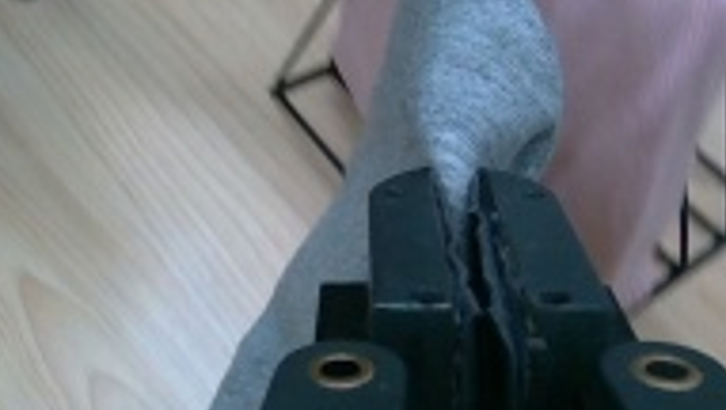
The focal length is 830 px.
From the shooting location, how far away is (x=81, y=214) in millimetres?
361

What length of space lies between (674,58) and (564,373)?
0.193 m

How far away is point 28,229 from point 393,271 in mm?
308

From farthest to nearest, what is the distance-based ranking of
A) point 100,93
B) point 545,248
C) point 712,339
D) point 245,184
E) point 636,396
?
point 100,93, point 245,184, point 712,339, point 545,248, point 636,396

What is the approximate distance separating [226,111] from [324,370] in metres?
0.346

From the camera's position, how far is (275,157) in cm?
38.9

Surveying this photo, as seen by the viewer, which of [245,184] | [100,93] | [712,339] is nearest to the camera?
[712,339]

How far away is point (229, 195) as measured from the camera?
374mm

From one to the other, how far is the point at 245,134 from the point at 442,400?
33.0 cm

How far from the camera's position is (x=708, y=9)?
233mm

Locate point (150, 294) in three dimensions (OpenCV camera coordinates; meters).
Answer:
(-0.086, 0.036, 0.339)

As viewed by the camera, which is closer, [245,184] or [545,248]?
[545,248]

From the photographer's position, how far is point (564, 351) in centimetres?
7.4

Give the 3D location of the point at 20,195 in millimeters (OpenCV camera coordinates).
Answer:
(-150, -4, 366)

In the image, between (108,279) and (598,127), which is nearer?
(598,127)

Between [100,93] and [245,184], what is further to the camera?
[100,93]

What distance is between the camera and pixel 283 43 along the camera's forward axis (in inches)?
17.34

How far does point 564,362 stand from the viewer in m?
0.074

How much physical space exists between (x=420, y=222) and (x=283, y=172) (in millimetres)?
295

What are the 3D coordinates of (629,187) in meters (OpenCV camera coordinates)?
(0.088, -0.006, 0.269)

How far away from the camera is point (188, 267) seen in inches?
13.72

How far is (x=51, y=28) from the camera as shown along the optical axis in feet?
1.427
